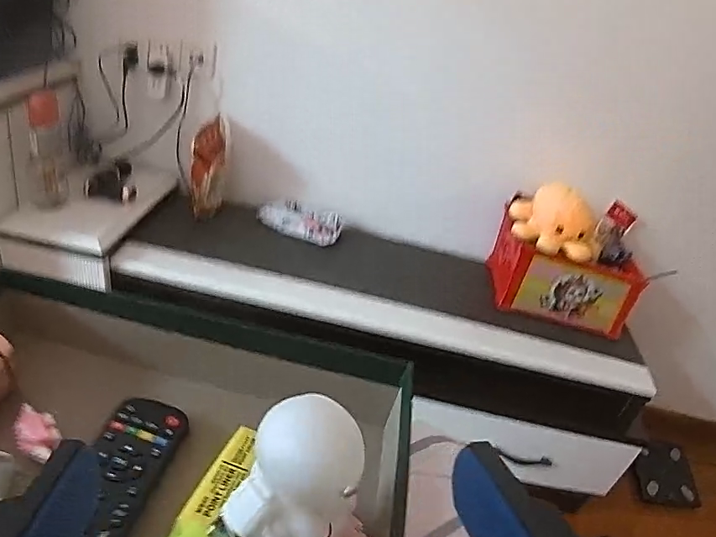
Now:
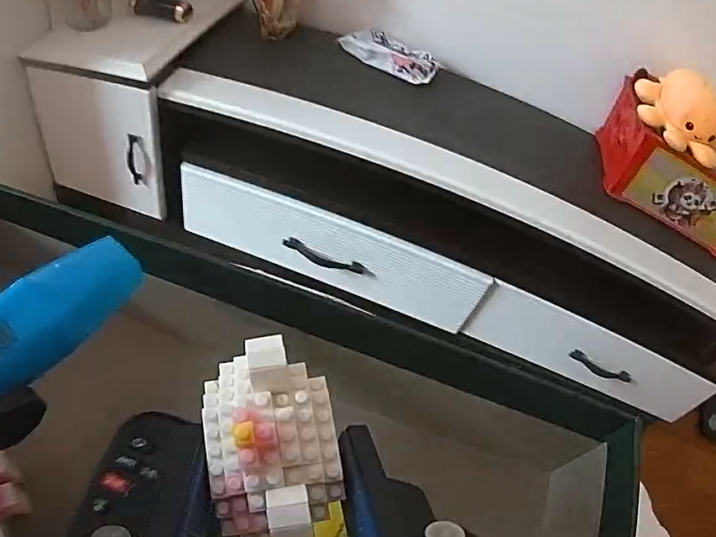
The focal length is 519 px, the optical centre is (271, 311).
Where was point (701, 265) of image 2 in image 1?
[597, 348]
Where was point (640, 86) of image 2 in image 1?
[513, 208]
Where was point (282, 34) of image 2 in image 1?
[211, 212]
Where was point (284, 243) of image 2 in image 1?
hidden
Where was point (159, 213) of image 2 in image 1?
hidden
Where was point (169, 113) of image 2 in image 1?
[119, 281]
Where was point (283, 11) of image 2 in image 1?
[211, 190]
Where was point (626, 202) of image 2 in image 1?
[517, 310]
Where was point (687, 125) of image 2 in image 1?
[557, 229]
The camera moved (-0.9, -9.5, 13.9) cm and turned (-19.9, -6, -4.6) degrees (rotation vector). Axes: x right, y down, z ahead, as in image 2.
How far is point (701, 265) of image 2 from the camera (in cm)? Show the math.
In image 1: (597, 348)
Lens distortion: too large to triangulate
Depth by eye ≈ 71.7 cm
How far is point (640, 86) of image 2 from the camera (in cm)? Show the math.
In image 1: (513, 208)
Lens distortion: too large to triangulate
Depth by eye ≈ 66.9 cm
